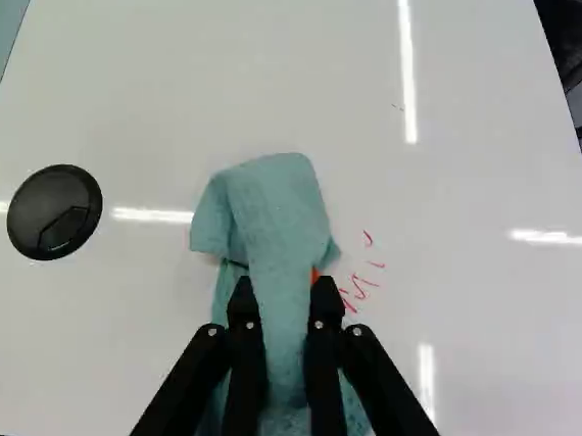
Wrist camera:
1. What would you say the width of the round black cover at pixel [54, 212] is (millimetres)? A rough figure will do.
About 80 mm
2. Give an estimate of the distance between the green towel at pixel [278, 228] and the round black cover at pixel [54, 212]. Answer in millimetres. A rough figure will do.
About 185 mm
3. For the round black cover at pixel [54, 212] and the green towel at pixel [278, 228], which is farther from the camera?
The round black cover
